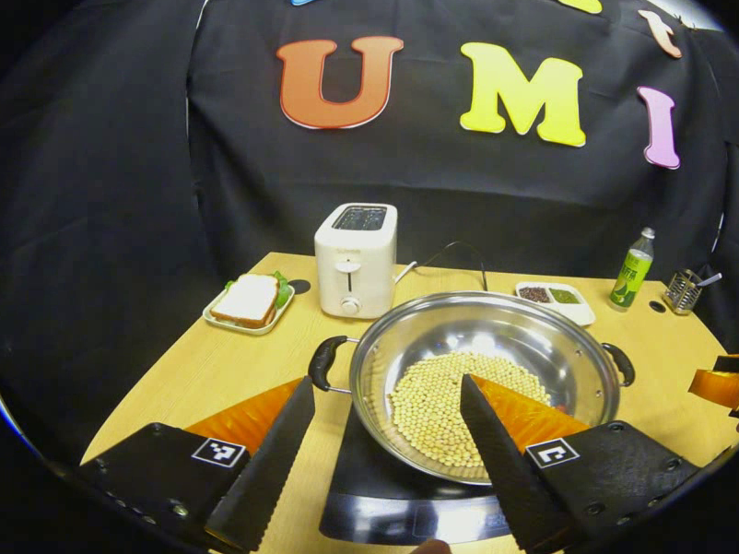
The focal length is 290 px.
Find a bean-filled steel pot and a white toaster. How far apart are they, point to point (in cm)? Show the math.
Bean-filled steel pot: pixel (489, 324), depth: about 34.1 cm
White toaster: pixel (357, 231), depth: about 45.6 cm
Gap in the image plane: about 22.3 cm
Depth gap = 45.6 - 34.1 = 11.5 cm
Straight-line distance = sqrt(gap in the image plane^2 + depth gap^2) = sqrt(22.3^2 + 11.5^2) = 25.1 cm
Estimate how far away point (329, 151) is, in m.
0.627
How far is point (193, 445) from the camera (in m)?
0.059
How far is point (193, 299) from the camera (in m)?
0.675
